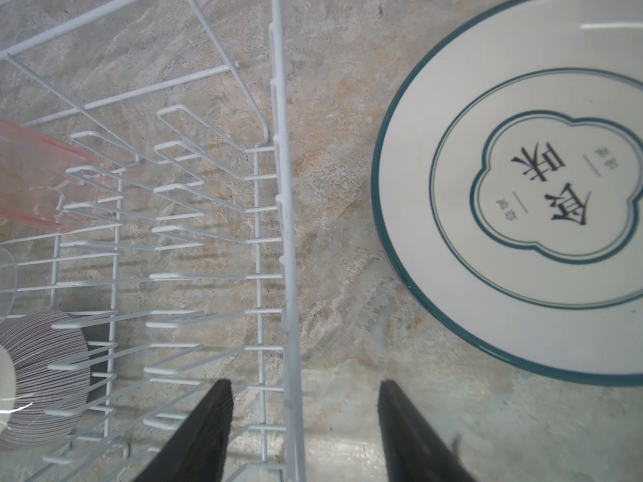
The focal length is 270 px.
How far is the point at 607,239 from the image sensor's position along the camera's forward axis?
16.2 centimetres

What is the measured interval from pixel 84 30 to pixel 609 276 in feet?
1.835

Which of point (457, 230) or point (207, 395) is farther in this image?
point (457, 230)

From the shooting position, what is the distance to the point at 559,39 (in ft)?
0.563

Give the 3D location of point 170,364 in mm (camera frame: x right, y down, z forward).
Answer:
(-140, 107, 241)

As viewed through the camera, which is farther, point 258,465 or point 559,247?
point 258,465

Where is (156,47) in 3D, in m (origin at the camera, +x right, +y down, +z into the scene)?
(-0.186, -0.205, 0.293)

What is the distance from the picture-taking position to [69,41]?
330mm

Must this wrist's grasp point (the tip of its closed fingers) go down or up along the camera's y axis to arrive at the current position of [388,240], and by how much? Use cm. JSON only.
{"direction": "up", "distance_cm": 5.1}

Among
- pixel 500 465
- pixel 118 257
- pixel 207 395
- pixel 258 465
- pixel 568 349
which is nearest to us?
pixel 207 395

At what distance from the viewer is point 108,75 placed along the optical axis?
0.306m

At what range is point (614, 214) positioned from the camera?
162 millimetres

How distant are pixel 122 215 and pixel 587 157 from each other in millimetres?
382

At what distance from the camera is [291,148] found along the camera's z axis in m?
0.240

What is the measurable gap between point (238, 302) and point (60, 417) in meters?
0.170

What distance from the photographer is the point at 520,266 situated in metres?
0.169

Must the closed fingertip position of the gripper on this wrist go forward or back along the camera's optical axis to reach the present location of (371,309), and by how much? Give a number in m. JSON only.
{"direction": "forward", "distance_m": 0.115}

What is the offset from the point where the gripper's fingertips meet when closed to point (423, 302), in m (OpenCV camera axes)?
(0.065, -0.017, 0.065)

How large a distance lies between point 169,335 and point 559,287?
0.967 feet

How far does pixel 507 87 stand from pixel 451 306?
5.37 inches

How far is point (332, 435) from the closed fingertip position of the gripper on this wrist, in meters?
0.140

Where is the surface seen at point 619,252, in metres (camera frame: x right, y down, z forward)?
(0.163, 0.006, 0.160)

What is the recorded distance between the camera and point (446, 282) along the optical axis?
16.9 cm

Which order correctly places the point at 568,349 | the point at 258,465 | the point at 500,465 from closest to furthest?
the point at 568,349
the point at 500,465
the point at 258,465

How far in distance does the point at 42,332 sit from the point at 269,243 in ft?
0.630

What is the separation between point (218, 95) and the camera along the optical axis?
0.871ft

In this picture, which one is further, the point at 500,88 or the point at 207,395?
the point at 500,88
